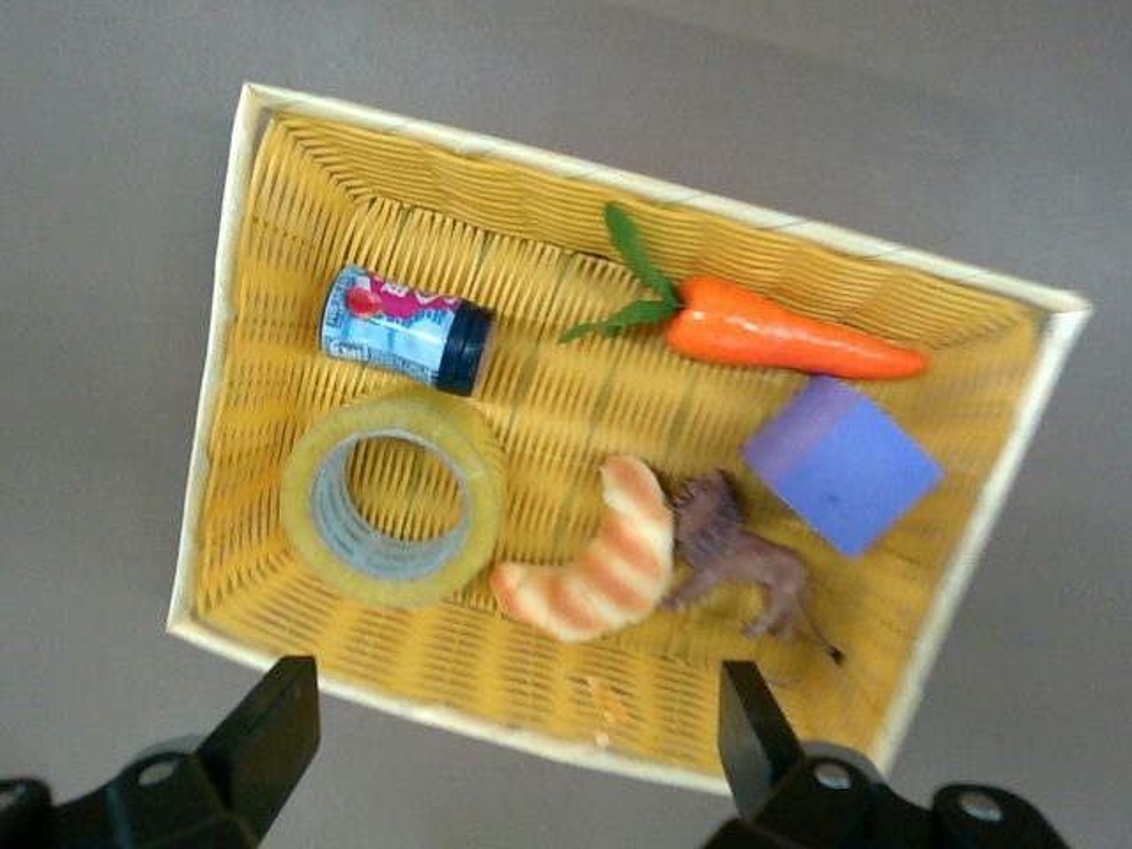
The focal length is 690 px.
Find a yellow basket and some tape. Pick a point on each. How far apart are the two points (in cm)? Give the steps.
Yellow basket: pixel (489, 221), depth ≈ 34.9 cm
Tape: pixel (375, 566), depth ≈ 36.1 cm
Difference in the image plane ≈ 18.9 cm
Depth difference = 36.1 - 34.9 = 1.2 cm
Straight-line distance = sqrt(difference in the image plane^2 + depth difference^2) = sqrt(18.9^2 + 1.2^2) = 18.9 cm
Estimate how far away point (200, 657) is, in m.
0.429
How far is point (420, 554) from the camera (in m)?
0.380
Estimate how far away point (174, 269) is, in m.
0.375
